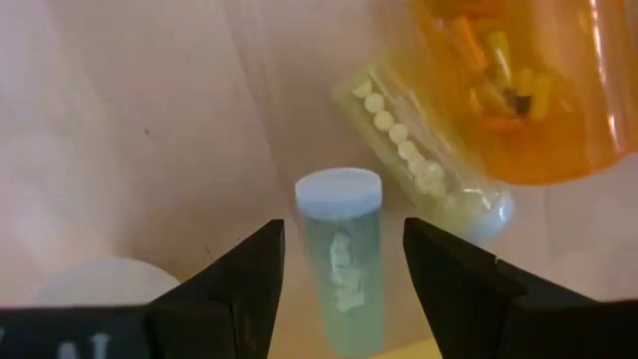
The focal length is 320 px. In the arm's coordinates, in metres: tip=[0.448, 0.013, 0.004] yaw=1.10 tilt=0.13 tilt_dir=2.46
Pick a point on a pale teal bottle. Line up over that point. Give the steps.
Pale teal bottle: pixel (340, 192)
Where the gripper would land: (350, 231)
Error right in the picture ≈ -0.005 m
Error up in the picture ≈ 0.016 m
Picture right, in the arm's axes = (cos(yaw), sin(yaw)) = (cos(1.10), sin(1.10)) = (0.454, 0.891)
Picture up, in the arm's axes = (-sin(yaw), cos(yaw)) = (-0.891, 0.454)
Move = error right × picture right + error up × picture up = -0.005 × (0.454, 0.891) + 0.016 × (-0.891, 0.454) = (-0.017, 0.003) m
Target = tip + move = (0.448, 0.013) + (-0.017, 0.003) = (0.431, 0.016) m
Distance to move = √((-0.017)² + 0.003²) = 0.017 m
Lined up already (within 0.02 m)? 0.017 < 0.02, so yes
